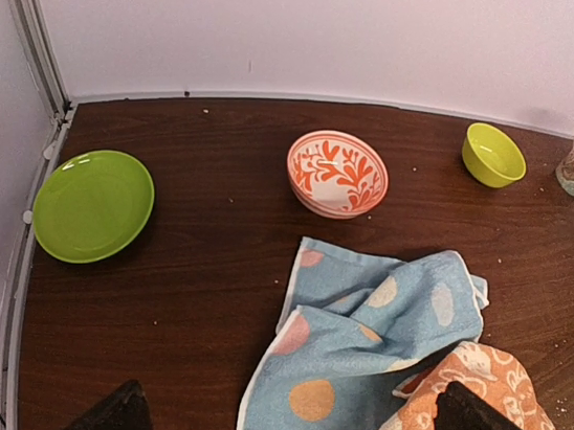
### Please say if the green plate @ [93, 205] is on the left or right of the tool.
Hmm, left.

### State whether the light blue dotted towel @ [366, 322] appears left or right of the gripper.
Right, judging by the image.

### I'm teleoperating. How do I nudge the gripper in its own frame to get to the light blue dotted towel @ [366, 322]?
Go 7.1 centimeters to the right, 13.6 centimeters down and 19.7 centimeters forward.

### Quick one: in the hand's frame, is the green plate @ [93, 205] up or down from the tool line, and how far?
For the arm to point straight at the green plate @ [93, 205], its up/down shift in the gripper's own frame is 4.4 centimeters down.

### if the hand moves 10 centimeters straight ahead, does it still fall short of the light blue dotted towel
Yes

